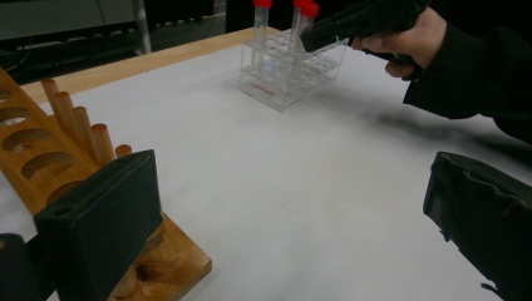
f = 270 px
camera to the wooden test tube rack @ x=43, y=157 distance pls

About 14.9 cm.

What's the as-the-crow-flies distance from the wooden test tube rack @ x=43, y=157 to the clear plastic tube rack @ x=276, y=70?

About 27.6 cm.

